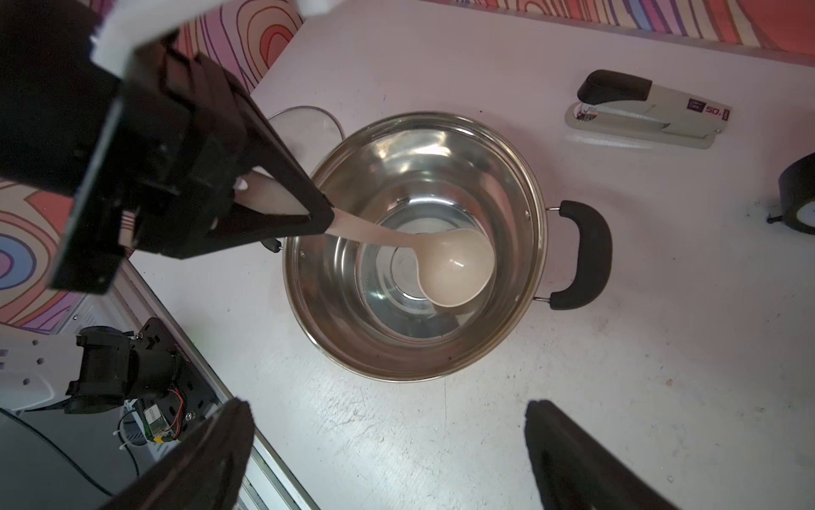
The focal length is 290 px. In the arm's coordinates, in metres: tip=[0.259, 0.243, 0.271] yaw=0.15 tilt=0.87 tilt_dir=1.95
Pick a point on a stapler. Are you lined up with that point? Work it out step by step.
Stapler: at (626, 107)
Going straight down, the gripper lands at: (453, 388)
Gap right in the picture ≈ 0.221 m
Gap up in the picture ≈ 0.287 m
Picture right, in the arm's axes = (cos(yaw), sin(yaw)) = (cos(0.15), sin(0.15)) = (0.989, 0.149)
Picture up, in the arm's axes = (-sin(yaw), cos(yaw)) = (-0.149, 0.989)
Move = gap right × picture right + gap up × picture up = 0.221 × (0.989, 0.149) + 0.287 × (-0.149, 0.989) = (0.176, 0.317) m
Goal = tip + move = (0.259, 0.243) + (0.176, 0.317) = (0.435, 0.560) m
Distance to move = √(0.176² + 0.317²) = 0.363 m
Lined up (within 0.02 m)? 0.363 ≥ 0.02, so no
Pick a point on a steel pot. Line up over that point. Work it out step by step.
Steel pot: at (425, 172)
Going straight down, the gripper lands at: (453, 388)
Gap right in the picture ≈ -0.016 m
Gap up in the picture ≈ 0.243 m
Picture right, in the arm's axes = (cos(yaw), sin(yaw)) = (cos(0.15), sin(0.15)) = (0.989, 0.149)
Picture up, in the arm's axes = (-sin(yaw), cos(yaw)) = (-0.149, 0.989)
Move = gap right × picture right + gap up × picture up = -0.016 × (0.989, 0.149) + 0.243 × (-0.149, 0.989) = (-0.052, 0.238) m
Goal = tip + move = (0.259, 0.243) + (-0.052, 0.238) = (0.207, 0.481) m
Distance to move = √((-0.052)² + 0.238²) = 0.244 m
Lined up before the move (within 0.02 m)? 0.244 ≥ 0.02, so no
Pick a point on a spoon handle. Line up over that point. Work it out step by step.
Spoon handle: at (349, 227)
Going straight down, the gripper lands at: (453, 388)
Gap right in the picture ≈ -0.047 m
Gap up in the picture ≈ 0.098 m
Picture right, in the arm's axes = (cos(yaw), sin(yaw)) = (cos(0.15), sin(0.15)) = (0.989, 0.149)
Picture up, in the arm's axes = (-sin(yaw), cos(yaw)) = (-0.149, 0.989)
Move = gap right × picture right + gap up × picture up = -0.047 × (0.989, 0.149) + 0.098 × (-0.149, 0.989) = (-0.061, 0.090) m
Goal = tip + move = (0.259, 0.243) + (-0.061, 0.090) = (0.198, 0.333) m
Distance to move = √((-0.061)² + 0.090²) = 0.109 m
Lined up before the move (within 0.02 m)? 0.109 ≥ 0.02, so no
